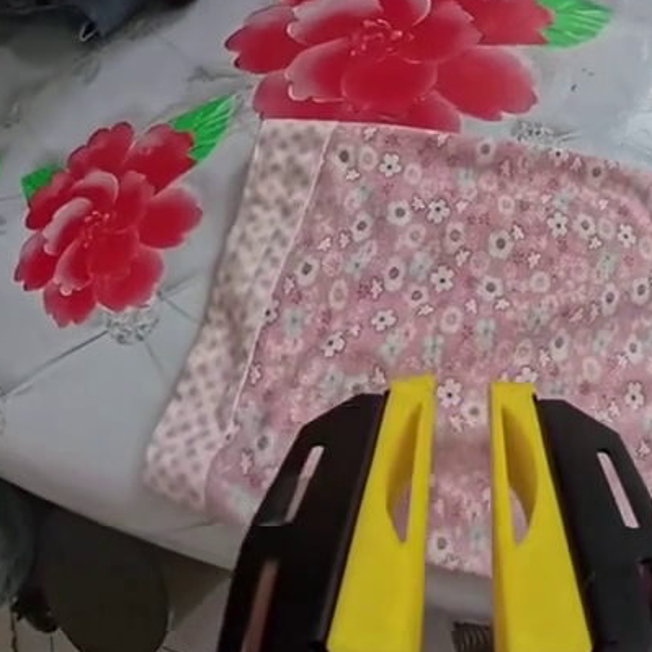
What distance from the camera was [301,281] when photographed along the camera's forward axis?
0.711ft

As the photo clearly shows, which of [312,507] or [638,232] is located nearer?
[312,507]

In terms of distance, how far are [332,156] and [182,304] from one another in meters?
0.103

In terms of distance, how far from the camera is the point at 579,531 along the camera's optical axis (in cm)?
6.6

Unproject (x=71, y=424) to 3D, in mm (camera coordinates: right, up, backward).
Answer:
(-134, -45, -222)

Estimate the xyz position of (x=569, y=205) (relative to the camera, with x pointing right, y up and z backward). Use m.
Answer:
(0.118, 0.064, -0.205)

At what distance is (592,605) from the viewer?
5.4cm

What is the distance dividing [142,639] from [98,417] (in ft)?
1.966

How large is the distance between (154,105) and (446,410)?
0.800ft

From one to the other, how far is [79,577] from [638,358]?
81.0 centimetres

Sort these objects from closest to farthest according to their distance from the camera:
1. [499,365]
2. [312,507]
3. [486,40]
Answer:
[312,507]
[499,365]
[486,40]

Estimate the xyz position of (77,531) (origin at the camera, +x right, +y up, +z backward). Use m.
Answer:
(-0.414, -0.300, -0.651)

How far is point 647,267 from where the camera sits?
0.626 feet

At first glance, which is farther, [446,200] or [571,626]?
[446,200]

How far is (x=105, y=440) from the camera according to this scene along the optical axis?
217mm

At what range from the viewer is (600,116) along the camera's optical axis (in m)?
0.213

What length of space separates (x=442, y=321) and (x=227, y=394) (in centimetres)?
10.2

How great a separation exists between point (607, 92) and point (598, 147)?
4.3cm

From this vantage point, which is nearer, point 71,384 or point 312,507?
point 312,507

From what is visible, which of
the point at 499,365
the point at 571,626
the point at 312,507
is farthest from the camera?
the point at 499,365

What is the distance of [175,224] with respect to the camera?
0.238 meters

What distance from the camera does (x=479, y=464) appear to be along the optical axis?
0.610 ft

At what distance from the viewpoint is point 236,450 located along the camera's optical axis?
0.201 meters
